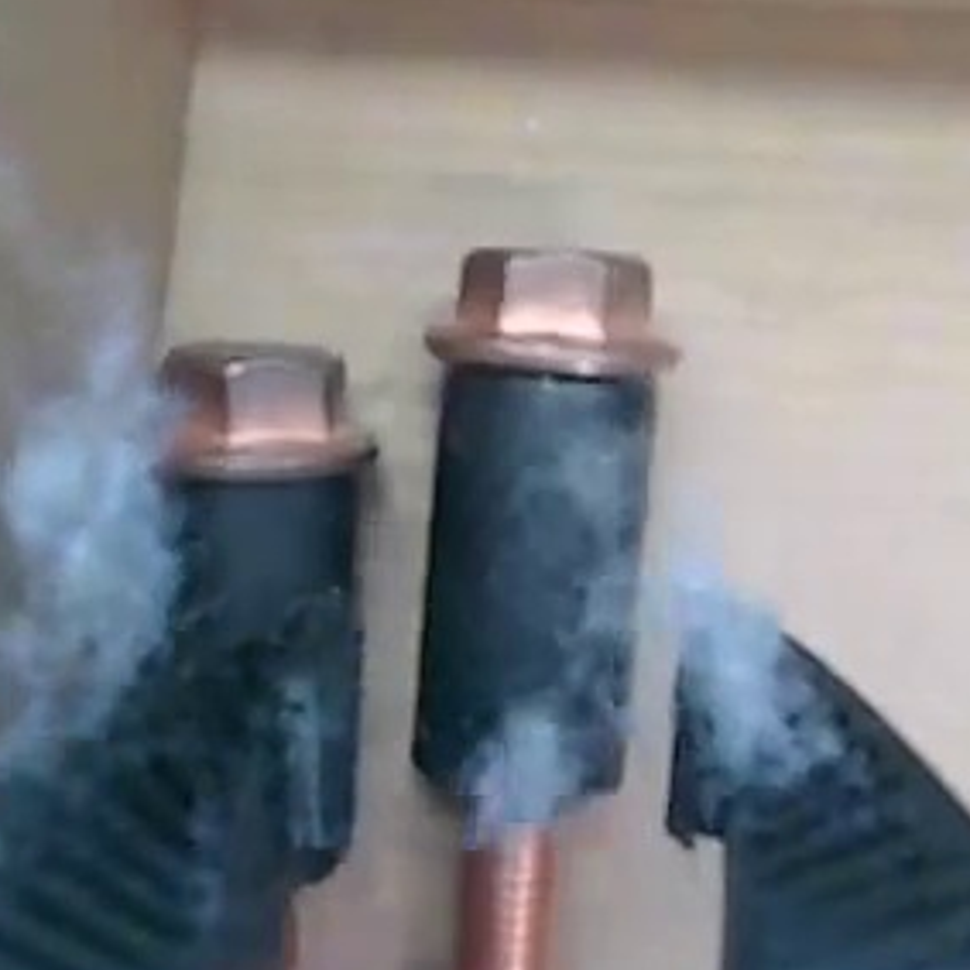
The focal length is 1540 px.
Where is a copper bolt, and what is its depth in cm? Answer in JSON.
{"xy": [262, 409], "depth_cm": 12.3}
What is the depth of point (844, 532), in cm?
14.0
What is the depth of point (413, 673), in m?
0.139
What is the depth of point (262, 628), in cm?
12.1
